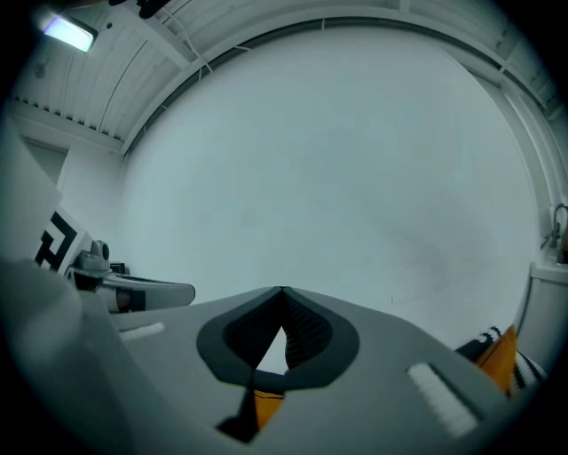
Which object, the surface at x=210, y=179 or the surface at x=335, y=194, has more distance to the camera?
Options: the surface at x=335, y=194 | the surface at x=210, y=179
the surface at x=210, y=179
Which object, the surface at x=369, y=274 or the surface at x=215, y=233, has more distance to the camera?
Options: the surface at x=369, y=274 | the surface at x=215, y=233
the surface at x=215, y=233
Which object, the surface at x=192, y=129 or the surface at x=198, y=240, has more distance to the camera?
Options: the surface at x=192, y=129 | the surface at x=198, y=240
the surface at x=192, y=129
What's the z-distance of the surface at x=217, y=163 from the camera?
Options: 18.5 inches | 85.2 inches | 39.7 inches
18.5 inches
